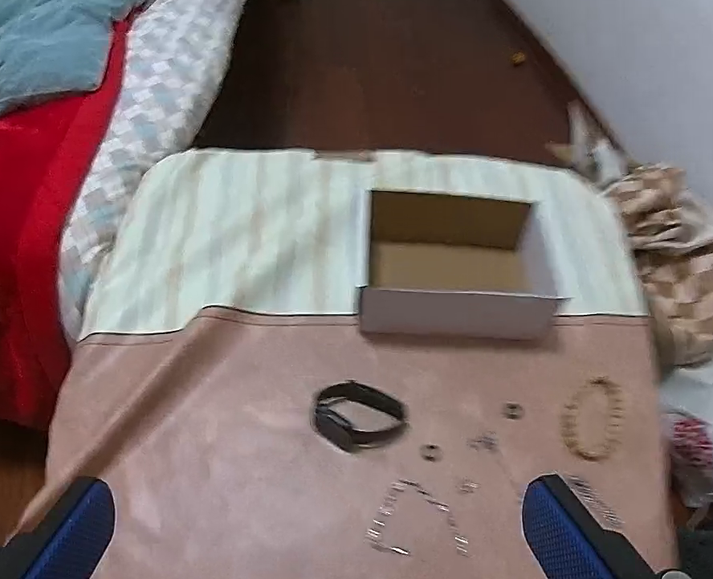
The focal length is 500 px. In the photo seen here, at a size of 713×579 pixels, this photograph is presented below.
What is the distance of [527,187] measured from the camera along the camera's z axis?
0.59 meters

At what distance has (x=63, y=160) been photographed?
52.6cm

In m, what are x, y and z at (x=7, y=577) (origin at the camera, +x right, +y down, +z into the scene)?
(-0.060, 0.049, 0.059)

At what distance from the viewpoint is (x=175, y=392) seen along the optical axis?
405 mm

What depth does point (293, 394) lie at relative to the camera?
0.42m

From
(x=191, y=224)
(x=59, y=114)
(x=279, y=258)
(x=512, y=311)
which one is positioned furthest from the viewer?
(x=59, y=114)

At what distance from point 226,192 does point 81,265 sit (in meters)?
0.19

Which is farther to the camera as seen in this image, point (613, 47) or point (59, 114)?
point (613, 47)

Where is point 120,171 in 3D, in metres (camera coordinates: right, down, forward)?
(-0.296, -0.156, 0.565)

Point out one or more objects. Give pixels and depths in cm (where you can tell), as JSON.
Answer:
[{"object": "black wristband", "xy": [359, 416], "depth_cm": 40.9}, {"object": "thin silver chain", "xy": [392, 495]}, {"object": "small cloth-covered table", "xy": [233, 551], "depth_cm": 33.6}, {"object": "open empty cardboard box", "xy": [454, 270], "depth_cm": 50.7}, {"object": "wooden bead bracelet", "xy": [592, 418]}]

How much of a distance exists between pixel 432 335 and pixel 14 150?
0.60 metres

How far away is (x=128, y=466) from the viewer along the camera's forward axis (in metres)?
0.37

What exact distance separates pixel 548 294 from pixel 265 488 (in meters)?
0.31

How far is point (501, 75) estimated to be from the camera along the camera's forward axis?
165.8 cm

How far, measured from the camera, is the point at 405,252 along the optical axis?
518 millimetres

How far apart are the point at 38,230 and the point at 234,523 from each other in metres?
0.38

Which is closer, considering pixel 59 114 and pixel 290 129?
pixel 59 114

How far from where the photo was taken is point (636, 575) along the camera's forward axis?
67 mm
